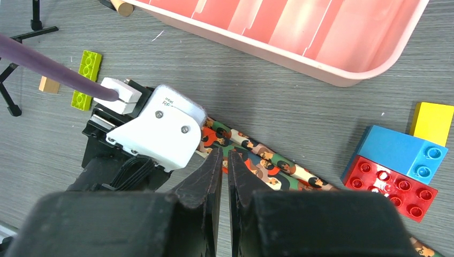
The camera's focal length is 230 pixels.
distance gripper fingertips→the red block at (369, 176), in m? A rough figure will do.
Around 0.15 metres
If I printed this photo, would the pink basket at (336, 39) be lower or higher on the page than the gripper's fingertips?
Higher
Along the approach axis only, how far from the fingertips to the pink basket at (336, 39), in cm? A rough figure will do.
Around 16 centimetres
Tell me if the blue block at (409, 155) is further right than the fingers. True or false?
True
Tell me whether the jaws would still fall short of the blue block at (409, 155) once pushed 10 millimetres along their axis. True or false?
True
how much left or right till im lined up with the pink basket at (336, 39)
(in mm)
Right: 123 millimetres
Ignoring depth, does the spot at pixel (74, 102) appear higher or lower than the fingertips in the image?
Higher
